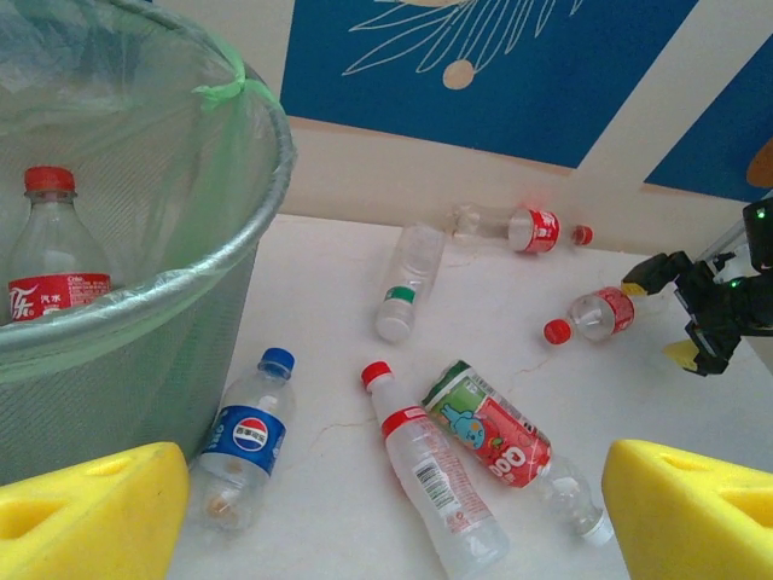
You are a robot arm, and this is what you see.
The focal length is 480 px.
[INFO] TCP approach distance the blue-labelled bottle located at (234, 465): 189 millimeters
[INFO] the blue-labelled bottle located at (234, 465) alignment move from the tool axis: left by 116 millimeters, down by 198 millimeters
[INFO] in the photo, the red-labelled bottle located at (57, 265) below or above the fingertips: above
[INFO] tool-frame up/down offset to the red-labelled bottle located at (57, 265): down by 56 millimeters
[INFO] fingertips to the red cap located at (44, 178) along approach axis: 269 millimeters
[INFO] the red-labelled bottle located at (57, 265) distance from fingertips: 338 millimeters
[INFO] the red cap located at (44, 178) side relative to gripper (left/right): left
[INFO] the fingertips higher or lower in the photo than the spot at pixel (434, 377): lower
